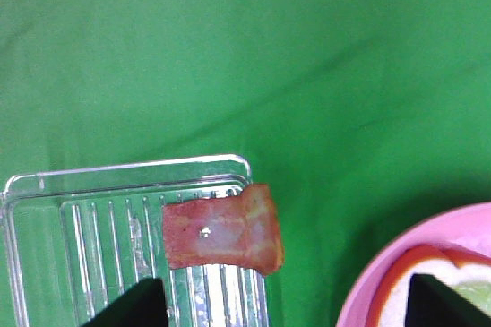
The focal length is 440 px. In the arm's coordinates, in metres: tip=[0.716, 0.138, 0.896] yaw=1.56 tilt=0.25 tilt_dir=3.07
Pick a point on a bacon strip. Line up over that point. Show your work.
Bacon strip: pixel (226, 230)
Spot straight below the gripper: (278, 239)
Gap right in the image ≈ -0.032 m
Gap up in the image ≈ -0.012 m (as if seen from straight overhead; perspective puts the point's pixel above the landing spot)
Image right, in the arm's axes = (cos(yaw), sin(yaw)) = (cos(1.56), sin(1.56)) = (0.011, 1.000)
Image up, in the arm's axes = (-sin(yaw), cos(yaw)) = (-1.000, 0.011)
Move = gap right · image right + gap up · image up = -0.032 · (0.011, 1.000) + (-0.012) · (-1.000, 0.011) = (0.012, -0.032) m
Target = tip + move = (0.716, 0.138) + (0.012, -0.032) = (0.728, 0.106) m
Length of the move = √(0.012² + (-0.032)²) = 0.034 m
Lined up before moving (within 0.02 m)? 0.034 ≥ 0.02, so no
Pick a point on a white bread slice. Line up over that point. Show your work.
White bread slice: pixel (454, 266)
Spot straight below the gripper: (278, 239)
Gap right in the image ≈ 0.106 m
Gap up in the image ≈ -0.027 m
Image right, in the arm's axes = (cos(yaw), sin(yaw)) = (cos(1.56), sin(1.56)) = (0.011, 1.000)
Image up, in the arm's axes = (-sin(yaw), cos(yaw)) = (-1.000, 0.011)
Move = gap right · image right + gap up · image up = 0.106 · (0.011, 1.000) + (-0.027) · (-1.000, 0.011) = (0.028, 0.106) m
Target = tip + move = (0.716, 0.138) + (0.028, 0.106) = (0.744, 0.244) m
Length of the move = √(0.028² + 0.106²) = 0.110 m
Lined up before moving (within 0.02 m)? 0.110 ≥ 0.02, so no
